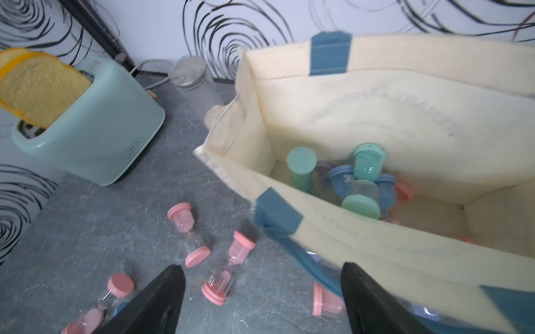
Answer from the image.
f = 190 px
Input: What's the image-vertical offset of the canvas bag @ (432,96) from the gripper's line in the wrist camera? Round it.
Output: 6 centimetres up.
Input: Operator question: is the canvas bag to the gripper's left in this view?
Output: No.
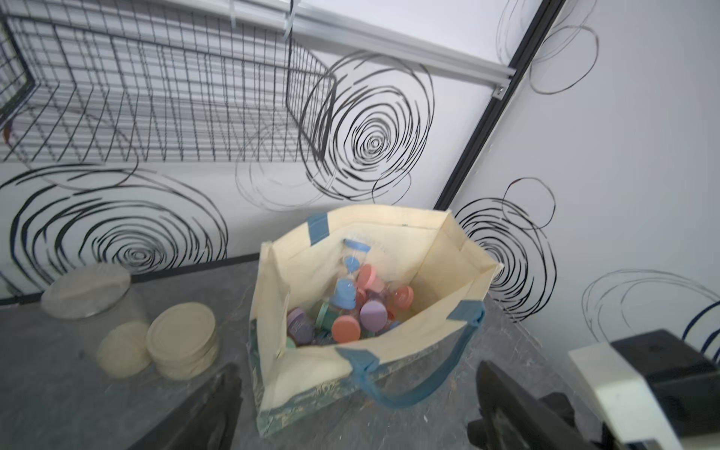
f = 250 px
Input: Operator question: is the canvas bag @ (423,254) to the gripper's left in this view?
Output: No.
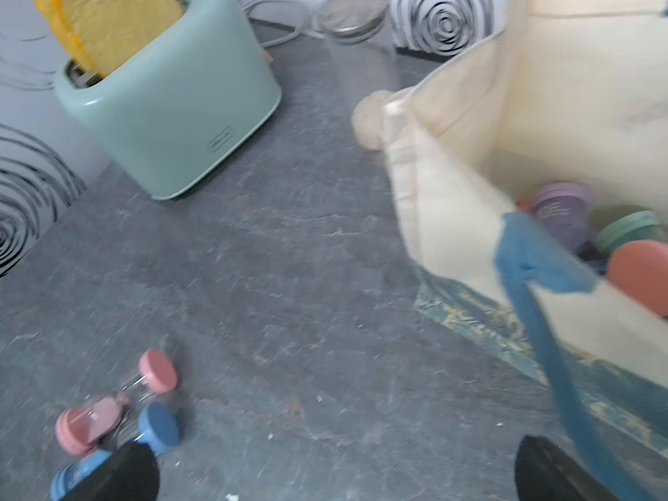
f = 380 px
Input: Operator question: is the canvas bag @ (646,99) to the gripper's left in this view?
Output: No.
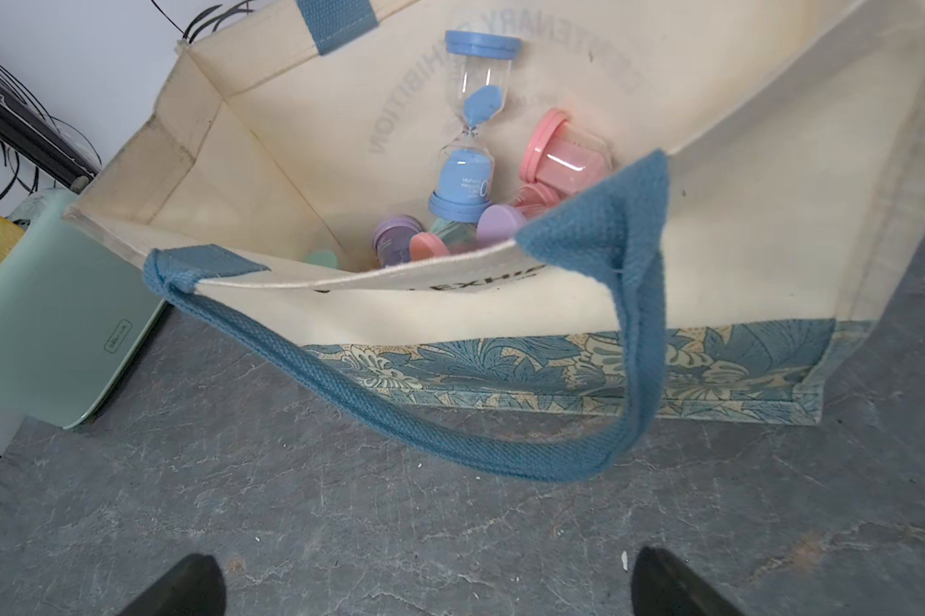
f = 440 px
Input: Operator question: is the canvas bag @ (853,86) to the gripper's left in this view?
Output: No.
